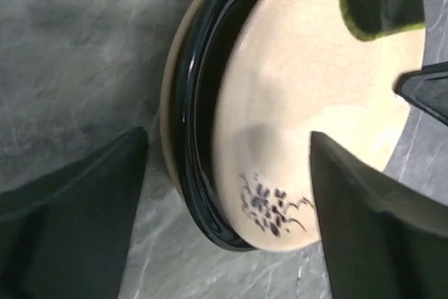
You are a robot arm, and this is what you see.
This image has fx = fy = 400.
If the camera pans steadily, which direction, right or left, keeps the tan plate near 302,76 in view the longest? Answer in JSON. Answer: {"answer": "right"}
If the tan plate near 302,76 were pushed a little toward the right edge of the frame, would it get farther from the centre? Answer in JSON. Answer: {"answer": "yes"}
